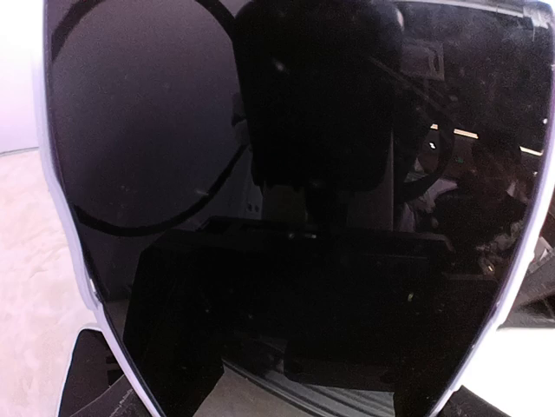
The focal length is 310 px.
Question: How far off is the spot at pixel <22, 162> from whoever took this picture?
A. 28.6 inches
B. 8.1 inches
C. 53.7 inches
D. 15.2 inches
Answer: D

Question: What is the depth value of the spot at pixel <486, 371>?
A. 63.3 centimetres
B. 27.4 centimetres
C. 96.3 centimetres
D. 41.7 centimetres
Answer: B

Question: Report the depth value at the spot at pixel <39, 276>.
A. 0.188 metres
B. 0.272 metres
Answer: B

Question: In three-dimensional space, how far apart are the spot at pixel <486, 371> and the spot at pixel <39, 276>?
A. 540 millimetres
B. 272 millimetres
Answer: A

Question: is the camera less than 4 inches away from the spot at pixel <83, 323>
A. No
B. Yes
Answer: A

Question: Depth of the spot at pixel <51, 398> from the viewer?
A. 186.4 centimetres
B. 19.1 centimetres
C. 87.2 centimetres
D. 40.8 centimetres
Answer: B

